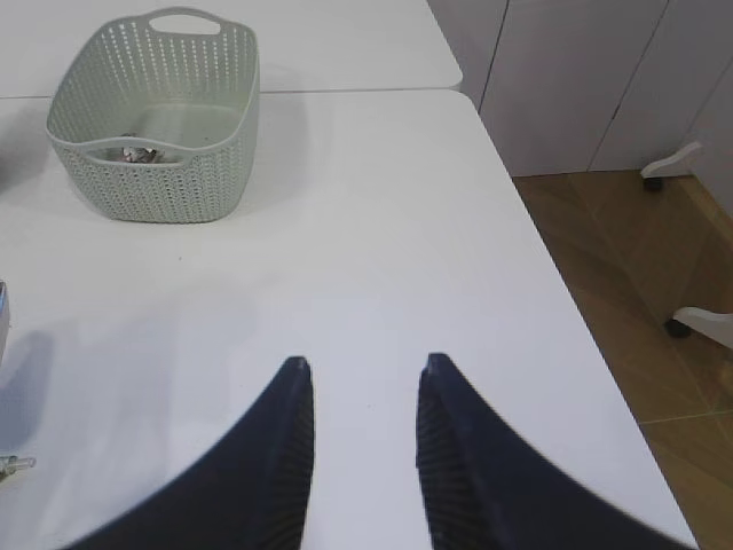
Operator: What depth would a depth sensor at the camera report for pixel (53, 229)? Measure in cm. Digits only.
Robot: 48.0
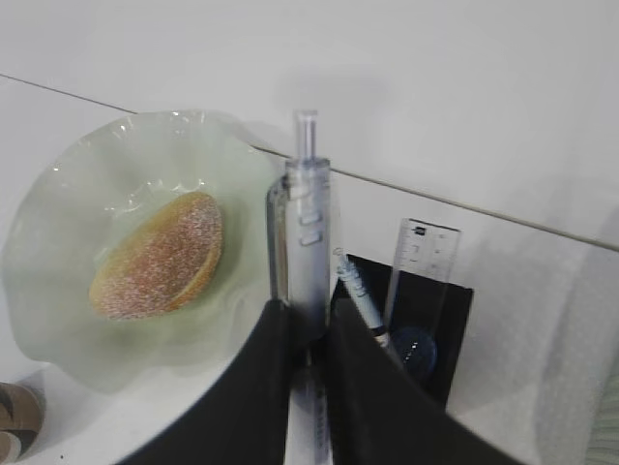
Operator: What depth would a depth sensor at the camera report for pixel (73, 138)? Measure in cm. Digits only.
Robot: 47.6
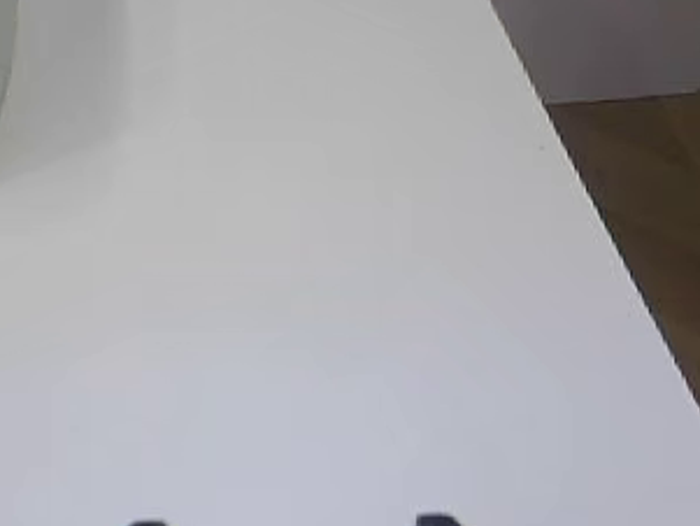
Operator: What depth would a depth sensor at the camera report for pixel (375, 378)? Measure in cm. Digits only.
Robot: 44.7
